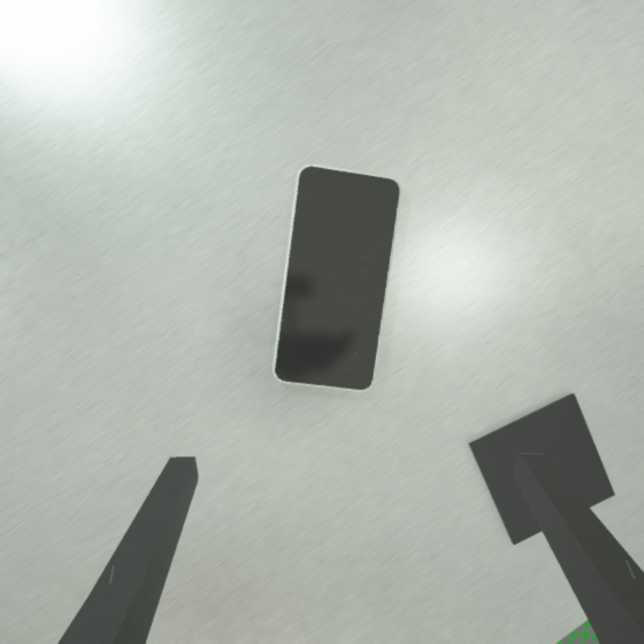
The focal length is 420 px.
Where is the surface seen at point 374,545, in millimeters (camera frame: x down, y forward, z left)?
(178, 337, -42)

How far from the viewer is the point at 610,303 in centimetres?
33.5

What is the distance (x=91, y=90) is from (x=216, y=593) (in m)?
0.383

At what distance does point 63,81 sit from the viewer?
0.291 metres

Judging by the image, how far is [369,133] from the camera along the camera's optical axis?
310 mm

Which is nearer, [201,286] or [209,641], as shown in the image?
[201,286]

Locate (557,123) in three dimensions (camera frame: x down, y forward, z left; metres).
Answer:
(-0.150, 0.320, -0.178)

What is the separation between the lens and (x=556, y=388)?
0.337m

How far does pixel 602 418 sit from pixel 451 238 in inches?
7.58

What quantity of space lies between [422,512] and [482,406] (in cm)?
9.7

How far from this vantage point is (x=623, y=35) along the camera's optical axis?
318mm

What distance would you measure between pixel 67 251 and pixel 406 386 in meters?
0.268

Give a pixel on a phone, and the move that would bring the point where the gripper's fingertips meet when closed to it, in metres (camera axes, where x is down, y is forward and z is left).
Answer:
(336,278), offset (-0.076, 0.178, 0.000)

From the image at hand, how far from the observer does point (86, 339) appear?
1.005ft

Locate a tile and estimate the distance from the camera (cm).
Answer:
(553, 438), 33.7 cm

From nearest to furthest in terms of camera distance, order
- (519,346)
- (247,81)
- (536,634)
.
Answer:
1. (247,81)
2. (519,346)
3. (536,634)

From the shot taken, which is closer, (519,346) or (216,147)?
(216,147)

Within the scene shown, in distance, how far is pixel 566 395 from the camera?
1.111 ft

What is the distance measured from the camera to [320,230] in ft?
1.000
